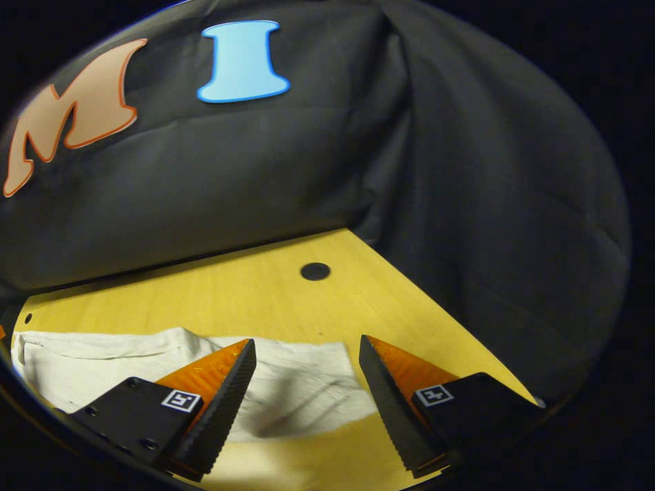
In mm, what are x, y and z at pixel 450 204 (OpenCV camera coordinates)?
(277, -104, 430)

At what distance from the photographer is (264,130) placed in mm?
303

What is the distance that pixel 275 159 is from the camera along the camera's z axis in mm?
339

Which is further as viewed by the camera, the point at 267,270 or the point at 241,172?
the point at 267,270

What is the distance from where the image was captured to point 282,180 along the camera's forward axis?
0.368 meters

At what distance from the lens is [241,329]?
26.9 centimetres

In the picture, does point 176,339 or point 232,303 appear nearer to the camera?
point 176,339

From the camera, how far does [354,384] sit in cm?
19.2

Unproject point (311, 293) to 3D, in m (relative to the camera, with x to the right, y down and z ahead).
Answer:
(-0.025, 0.088, 0.342)

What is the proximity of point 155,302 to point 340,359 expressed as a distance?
33.2 cm

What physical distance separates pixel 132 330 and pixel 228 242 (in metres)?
0.264

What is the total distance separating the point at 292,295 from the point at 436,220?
1.226ft

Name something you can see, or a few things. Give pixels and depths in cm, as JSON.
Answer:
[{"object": "trousers", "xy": [290, 390], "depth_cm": 18.4}]

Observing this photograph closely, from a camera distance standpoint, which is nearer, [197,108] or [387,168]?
[197,108]

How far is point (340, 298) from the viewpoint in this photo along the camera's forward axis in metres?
0.334

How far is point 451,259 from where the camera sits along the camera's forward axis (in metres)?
0.475

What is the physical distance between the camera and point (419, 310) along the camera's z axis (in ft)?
1.015

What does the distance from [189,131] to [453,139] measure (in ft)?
1.620
